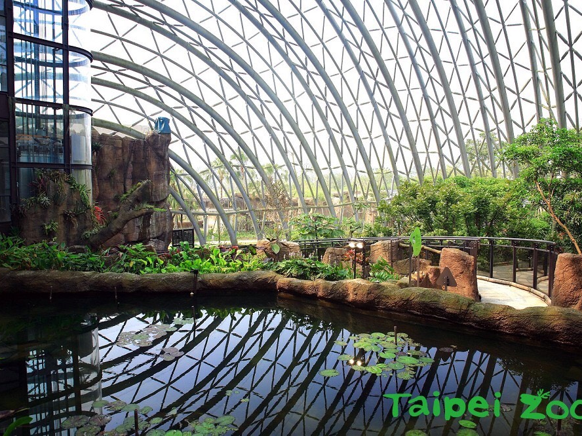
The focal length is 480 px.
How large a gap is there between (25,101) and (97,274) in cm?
760

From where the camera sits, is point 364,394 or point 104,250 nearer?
point 364,394

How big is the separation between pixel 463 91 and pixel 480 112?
4.22 ft

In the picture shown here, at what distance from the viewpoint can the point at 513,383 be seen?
6.37m

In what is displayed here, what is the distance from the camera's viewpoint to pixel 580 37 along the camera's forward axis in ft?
58.1

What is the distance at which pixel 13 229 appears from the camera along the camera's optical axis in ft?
48.9

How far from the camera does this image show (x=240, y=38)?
2573cm

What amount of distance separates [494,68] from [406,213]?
699 cm

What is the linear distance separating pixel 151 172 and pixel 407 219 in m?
14.9

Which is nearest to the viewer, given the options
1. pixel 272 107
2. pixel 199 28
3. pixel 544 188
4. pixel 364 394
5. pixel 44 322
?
pixel 364 394

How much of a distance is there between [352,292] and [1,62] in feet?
43.1

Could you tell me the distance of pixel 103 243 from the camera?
55.6 feet

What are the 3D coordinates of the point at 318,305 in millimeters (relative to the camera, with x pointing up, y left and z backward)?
(-1942, -601, -10640)

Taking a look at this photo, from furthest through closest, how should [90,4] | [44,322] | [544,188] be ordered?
[90,4] > [544,188] > [44,322]

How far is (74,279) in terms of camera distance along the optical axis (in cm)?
1122

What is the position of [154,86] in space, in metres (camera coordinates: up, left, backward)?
(8.57, 8.87, -30.89)

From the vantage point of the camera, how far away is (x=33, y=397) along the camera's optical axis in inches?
235

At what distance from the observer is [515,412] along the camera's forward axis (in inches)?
217

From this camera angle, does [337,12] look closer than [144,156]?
Yes

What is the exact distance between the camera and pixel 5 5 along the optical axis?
15072 millimetres

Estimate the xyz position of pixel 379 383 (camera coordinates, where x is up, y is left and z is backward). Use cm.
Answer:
(-219, -117, -635)

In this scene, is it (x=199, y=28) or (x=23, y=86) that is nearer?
(x=23, y=86)

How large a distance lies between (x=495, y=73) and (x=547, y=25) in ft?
9.80
